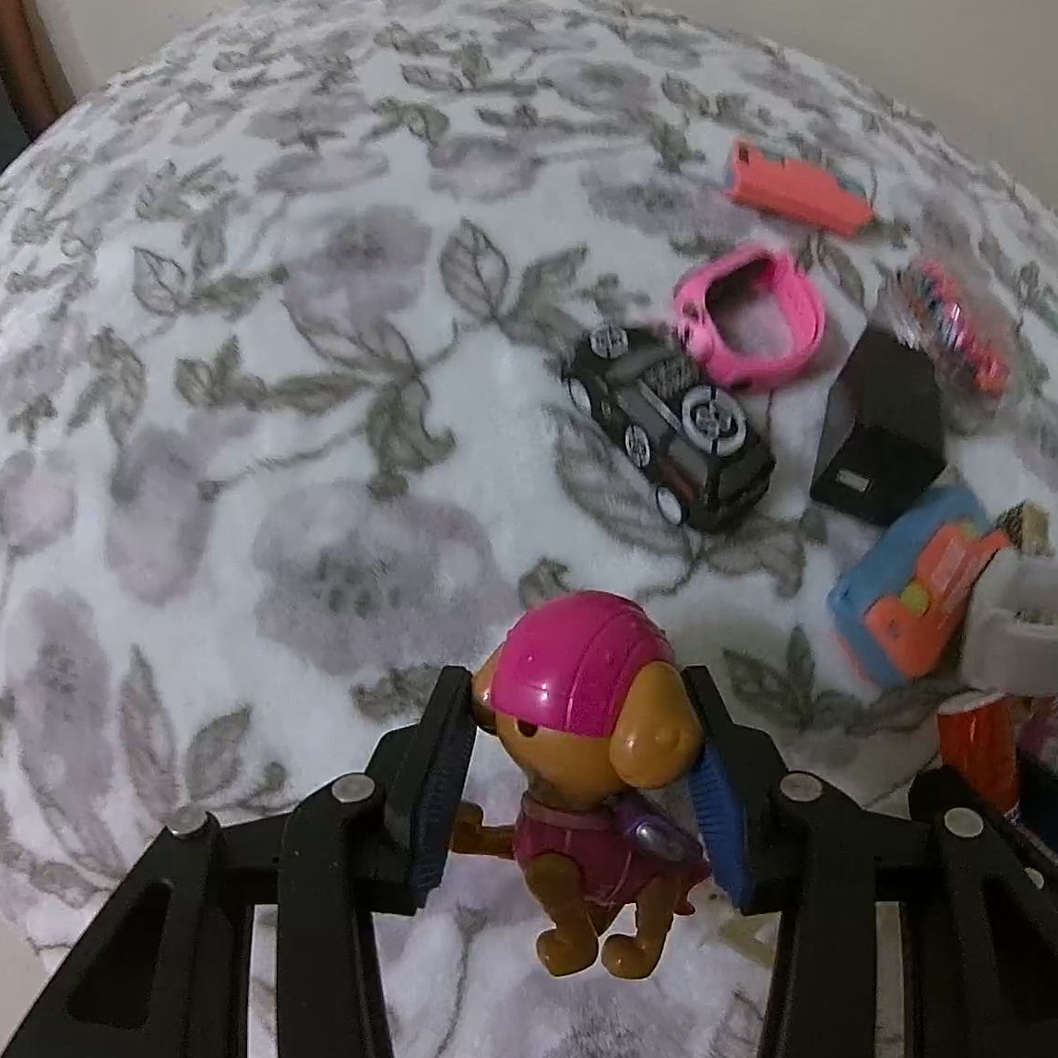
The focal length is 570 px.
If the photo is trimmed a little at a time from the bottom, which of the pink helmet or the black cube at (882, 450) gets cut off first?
The pink helmet.
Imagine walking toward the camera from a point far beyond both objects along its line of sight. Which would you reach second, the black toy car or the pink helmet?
The pink helmet.
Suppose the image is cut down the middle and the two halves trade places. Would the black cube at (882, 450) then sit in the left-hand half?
Yes.
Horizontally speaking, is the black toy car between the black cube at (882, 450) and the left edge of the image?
Yes.
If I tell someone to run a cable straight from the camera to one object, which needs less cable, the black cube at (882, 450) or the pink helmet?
The pink helmet.
